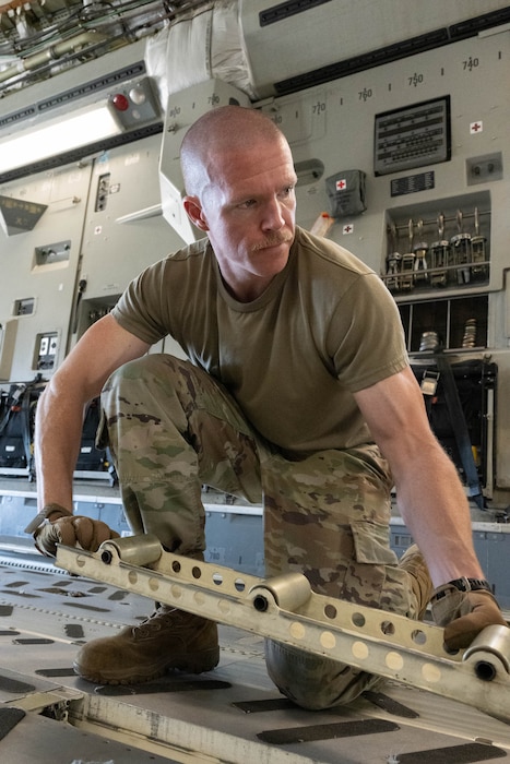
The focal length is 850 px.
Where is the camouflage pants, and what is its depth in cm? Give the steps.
Pixel: (295, 492)
Edges: (115, 374), (413, 613)
Apparent span = √((413 - 115)² + (613 - 374)²) = 382 px
True span ≈ 76.8 cm
Distance = focal length × true span / apparent span = 850 × 76.8 / 382 = 170.9 cm
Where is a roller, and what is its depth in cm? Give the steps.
Pixel: (132, 550)
Edges: (97, 551), (162, 549)
Apparent span = √((162 - 97)² + (551 - 549)²) = 65 px
True span ≈ 10.2 cm
Distance = focal length × true span / apparent span = 850 × 10.2 / 65 = 133.4 cm
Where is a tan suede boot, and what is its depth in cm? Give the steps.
Pixel: (151, 649)
Edges: (73, 667), (216, 634)
Apparent span = √((216 - 73)² + (667 - 634)²) = 147 px
True span ≈ 27.8 cm
Distance = focal length × true span / apparent span = 850 × 27.8 / 147 = 160.7 cm
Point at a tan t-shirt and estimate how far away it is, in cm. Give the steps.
Pixel: (279, 337)
Edges: (128, 287), (394, 372)
Apparent span = √((394 - 128)² + (372 - 287)²) = 279 px
True span ≈ 59.5 cm
Distance = focal length × true span / apparent span = 850 × 59.5 / 279 = 181.3 cm
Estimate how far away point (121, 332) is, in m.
1.909
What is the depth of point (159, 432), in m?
1.686
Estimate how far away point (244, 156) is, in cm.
172.4
